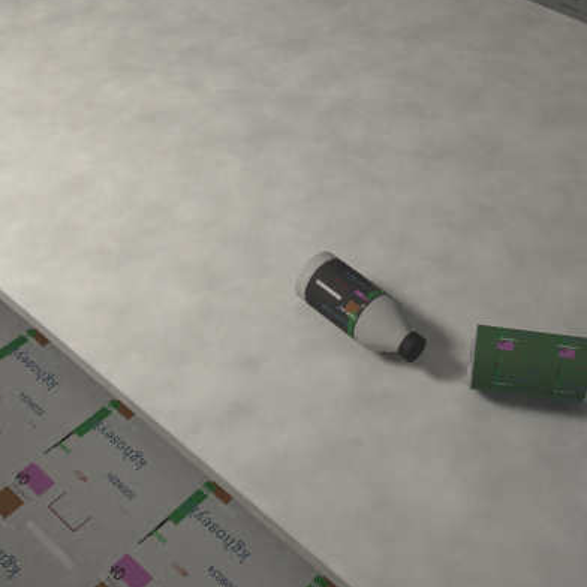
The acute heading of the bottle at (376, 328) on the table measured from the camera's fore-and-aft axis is 38 deg.
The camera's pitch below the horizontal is 48 deg.
